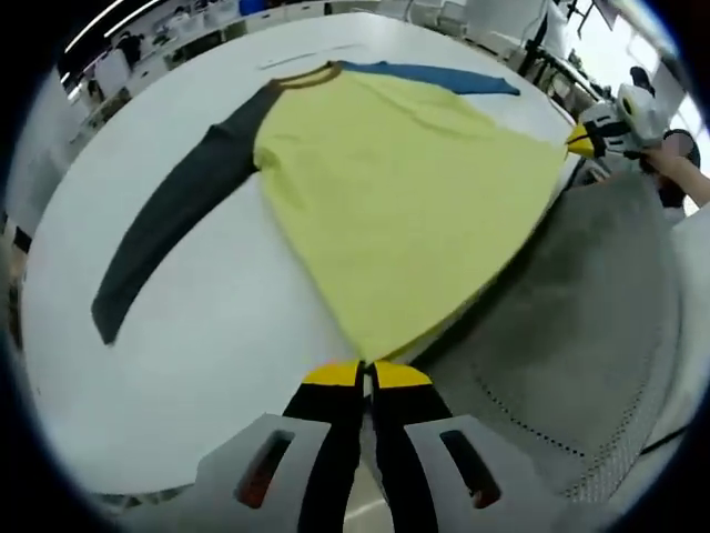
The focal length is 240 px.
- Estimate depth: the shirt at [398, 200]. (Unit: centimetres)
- Its depth is about 20.8 cm.
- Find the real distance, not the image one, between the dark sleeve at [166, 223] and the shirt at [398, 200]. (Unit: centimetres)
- Straight line: 25.8 cm.
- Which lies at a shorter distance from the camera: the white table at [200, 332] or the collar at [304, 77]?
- The white table.
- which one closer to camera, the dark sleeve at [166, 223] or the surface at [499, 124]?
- That would be the dark sleeve at [166, 223].
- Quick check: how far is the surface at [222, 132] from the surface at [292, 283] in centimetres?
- They're about 25.1 cm apart.
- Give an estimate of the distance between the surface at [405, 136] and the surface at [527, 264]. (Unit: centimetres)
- approx 20.8 cm
